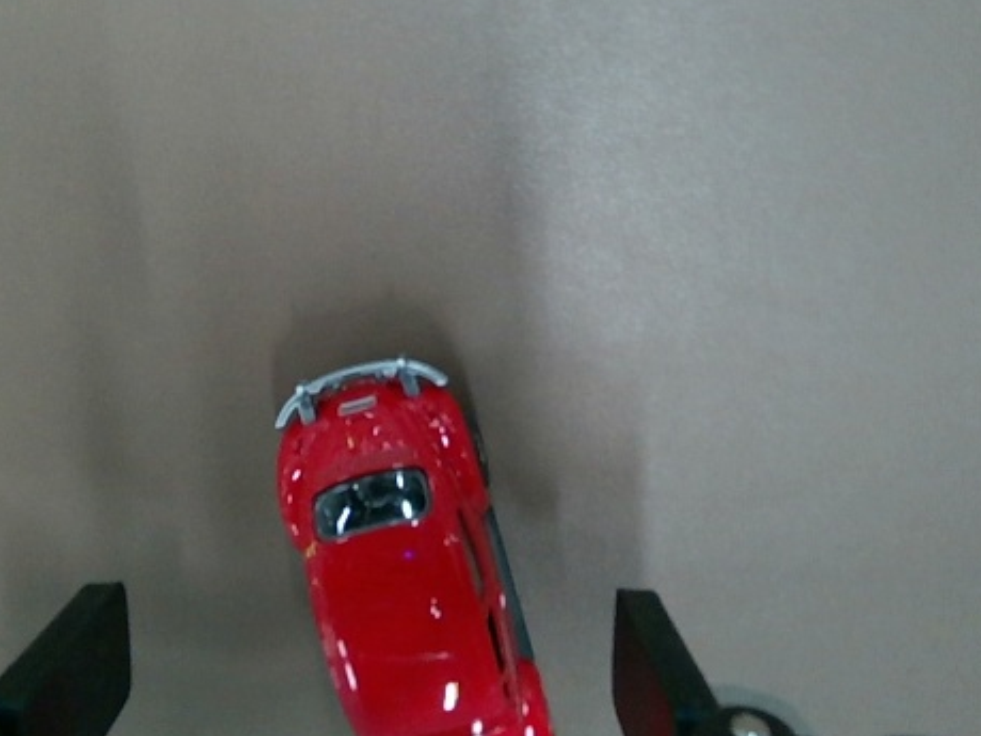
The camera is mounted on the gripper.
hand-cam up/down offset from the gripper's centerline to the car at (382, 483) ... up 2.5 cm
